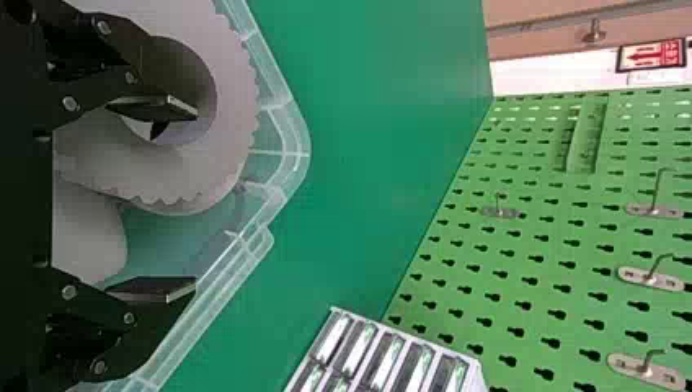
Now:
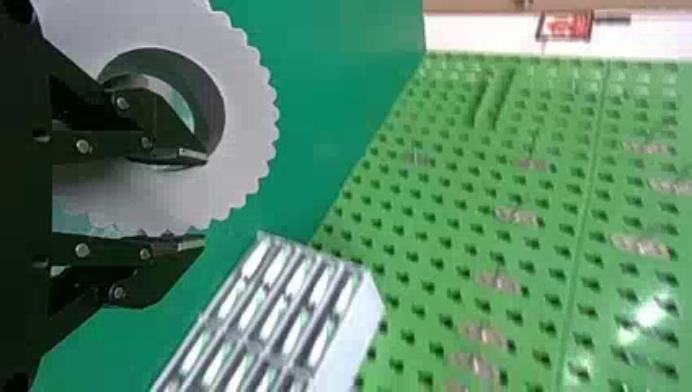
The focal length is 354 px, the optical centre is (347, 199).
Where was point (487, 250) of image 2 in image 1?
[618, 324]
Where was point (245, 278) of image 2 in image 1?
[320, 365]
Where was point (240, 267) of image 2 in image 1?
[314, 351]
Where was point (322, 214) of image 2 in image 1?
[397, 280]
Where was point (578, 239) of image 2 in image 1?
out of view
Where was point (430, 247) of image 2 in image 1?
[538, 319]
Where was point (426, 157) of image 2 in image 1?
[514, 210]
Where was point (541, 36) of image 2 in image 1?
[622, 71]
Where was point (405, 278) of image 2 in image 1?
[511, 359]
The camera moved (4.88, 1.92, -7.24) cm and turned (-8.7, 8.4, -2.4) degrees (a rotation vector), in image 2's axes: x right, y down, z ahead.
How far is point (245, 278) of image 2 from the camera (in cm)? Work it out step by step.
Match in image 1: (320, 365)
Lens distortion: small
Corrected for the turn = (320, 365) rotated by (8.7, -8.4, 2.4) degrees = (264, 304)
Disparity in y = 304 - 278 = 26 px
Pixels from centre = 304 - 199 = 105 px
Depth = (focal length · move down - pixels from centre · move ahead) / disparity = (354 · 1.92 - 105 · (-7.24)) / 26 = (679.68 - (-760.2)) / 26 = 1439.88 / 26 = 55.4 cm
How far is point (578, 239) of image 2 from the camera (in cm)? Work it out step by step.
Match in image 1: out of view, so can't triangulate
Depth ≈ 63.2 cm
